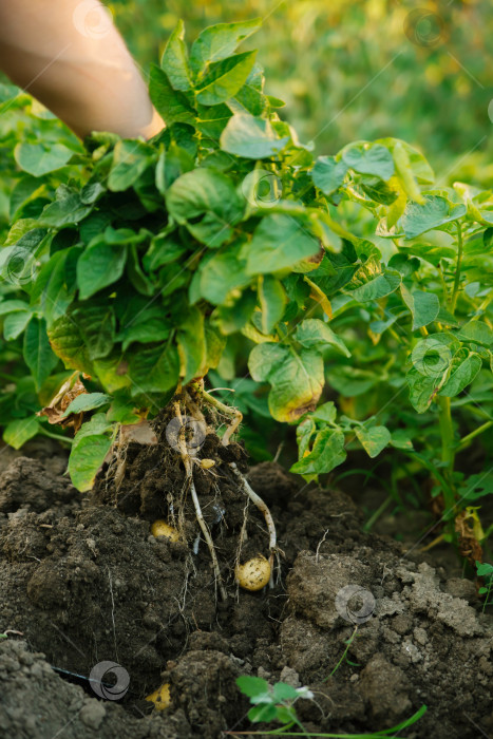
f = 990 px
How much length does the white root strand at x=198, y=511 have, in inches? 8.0 in
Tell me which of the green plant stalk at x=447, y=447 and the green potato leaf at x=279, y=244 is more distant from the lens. the green plant stalk
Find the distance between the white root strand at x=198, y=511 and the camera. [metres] 0.988 m
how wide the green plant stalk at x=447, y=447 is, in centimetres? 1.4 cm
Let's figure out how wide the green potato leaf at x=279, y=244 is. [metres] 0.054 m
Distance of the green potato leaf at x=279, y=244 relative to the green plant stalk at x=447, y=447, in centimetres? 40.3 cm
